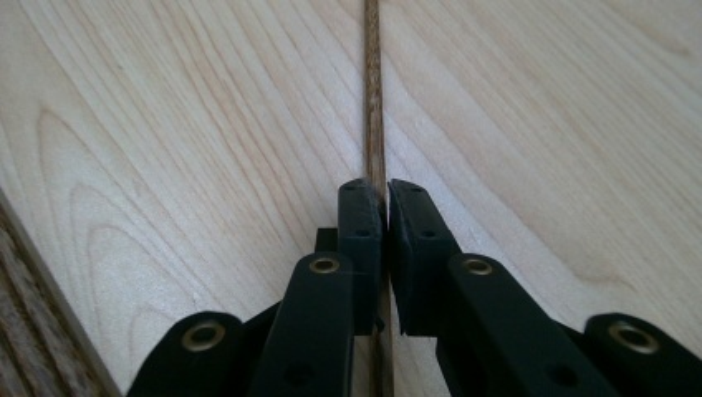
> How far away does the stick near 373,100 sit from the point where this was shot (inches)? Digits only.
5.1
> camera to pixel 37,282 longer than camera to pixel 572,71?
No
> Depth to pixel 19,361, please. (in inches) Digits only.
3.6
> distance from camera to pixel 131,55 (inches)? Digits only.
5.1
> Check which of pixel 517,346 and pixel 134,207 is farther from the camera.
pixel 134,207
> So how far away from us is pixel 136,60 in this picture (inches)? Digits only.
5.0
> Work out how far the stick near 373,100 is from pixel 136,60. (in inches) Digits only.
3.4
